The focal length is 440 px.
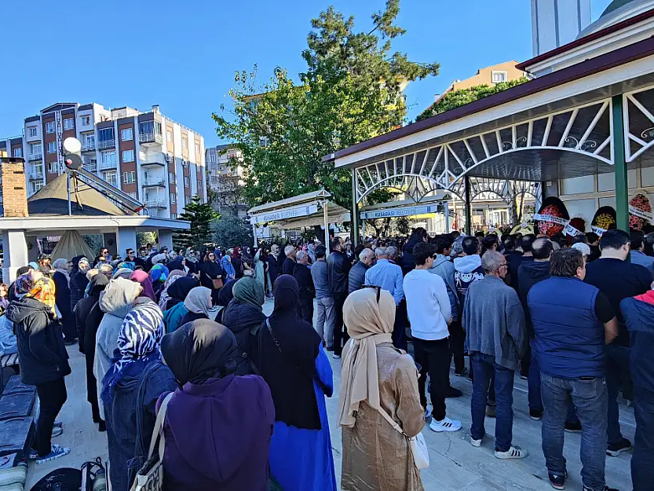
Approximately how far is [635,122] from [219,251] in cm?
1551

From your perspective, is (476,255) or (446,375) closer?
(446,375)

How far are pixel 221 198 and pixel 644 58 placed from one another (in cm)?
3835

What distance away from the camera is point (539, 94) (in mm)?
6537

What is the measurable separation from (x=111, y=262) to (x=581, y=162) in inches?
442

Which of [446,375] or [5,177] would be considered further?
[5,177]

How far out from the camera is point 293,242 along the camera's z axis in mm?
23666

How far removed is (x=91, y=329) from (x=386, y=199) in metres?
18.8

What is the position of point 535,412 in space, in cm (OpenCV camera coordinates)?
(217, 174, 475)

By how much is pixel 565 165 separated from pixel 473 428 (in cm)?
840

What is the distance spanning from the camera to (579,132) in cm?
868

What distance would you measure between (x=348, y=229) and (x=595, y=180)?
1501 cm

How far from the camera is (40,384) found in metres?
4.09

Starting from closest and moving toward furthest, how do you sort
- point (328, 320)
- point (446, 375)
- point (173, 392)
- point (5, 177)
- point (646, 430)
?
point (173, 392)
point (646, 430)
point (446, 375)
point (328, 320)
point (5, 177)

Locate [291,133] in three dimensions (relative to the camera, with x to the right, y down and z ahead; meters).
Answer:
(-1.68, -5.24, 20.56)

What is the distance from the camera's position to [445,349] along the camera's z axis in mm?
4570

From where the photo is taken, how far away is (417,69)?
29286 mm

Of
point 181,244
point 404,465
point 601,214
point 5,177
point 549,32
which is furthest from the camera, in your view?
point 181,244

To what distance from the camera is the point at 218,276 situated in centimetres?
1009

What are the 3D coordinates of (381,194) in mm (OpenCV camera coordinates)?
(2674, -2521, 22017)

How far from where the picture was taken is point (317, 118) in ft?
66.0

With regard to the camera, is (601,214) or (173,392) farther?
(601,214)

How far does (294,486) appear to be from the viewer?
116 inches
